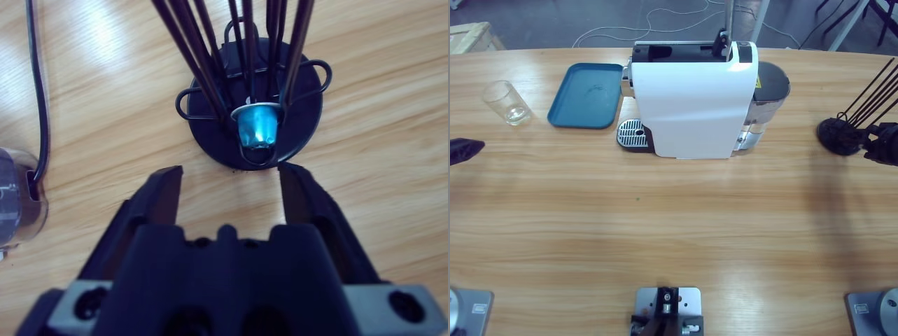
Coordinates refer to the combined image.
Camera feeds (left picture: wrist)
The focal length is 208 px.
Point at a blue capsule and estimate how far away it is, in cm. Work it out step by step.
Position in the image: (257, 126)
Edges: (255, 103), (255, 148)
Size in pixels = 148 - 103 = 45 px
True size ≈ 3.0 cm
Distance = focal length * true size / size in pixels = 208 * 3.0 / 45 = 13.9 cm
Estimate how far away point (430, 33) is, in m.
0.160
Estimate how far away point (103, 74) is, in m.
0.203
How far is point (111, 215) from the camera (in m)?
0.192
